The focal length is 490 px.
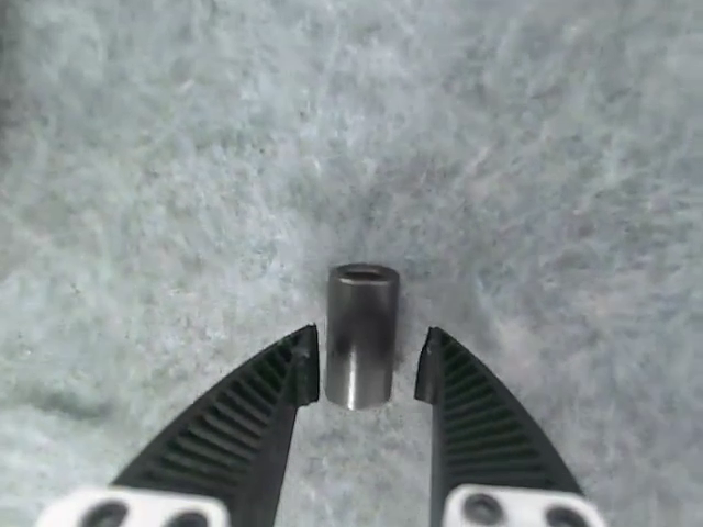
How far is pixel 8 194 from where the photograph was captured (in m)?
0.13

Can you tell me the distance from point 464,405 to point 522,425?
0.01 metres

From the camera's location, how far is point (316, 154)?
126 mm

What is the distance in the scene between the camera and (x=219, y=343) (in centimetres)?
13.8

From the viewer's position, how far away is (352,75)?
0.400 feet

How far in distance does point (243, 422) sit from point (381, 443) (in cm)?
5.9

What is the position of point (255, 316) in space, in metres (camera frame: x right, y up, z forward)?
(-0.029, -0.014, 0.136)

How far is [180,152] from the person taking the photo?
0.13 metres

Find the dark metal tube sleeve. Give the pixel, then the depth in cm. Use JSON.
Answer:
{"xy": [361, 335], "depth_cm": 11.9}

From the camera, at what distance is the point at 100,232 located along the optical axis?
0.13m

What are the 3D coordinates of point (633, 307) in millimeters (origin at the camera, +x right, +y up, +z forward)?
(71, -11, 130)

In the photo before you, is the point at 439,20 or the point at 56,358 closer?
the point at 439,20

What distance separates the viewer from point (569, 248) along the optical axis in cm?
12.7

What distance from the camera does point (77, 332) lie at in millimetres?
138

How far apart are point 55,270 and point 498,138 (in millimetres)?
122

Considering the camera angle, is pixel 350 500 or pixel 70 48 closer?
pixel 70 48

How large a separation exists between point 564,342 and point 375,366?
0.170 feet
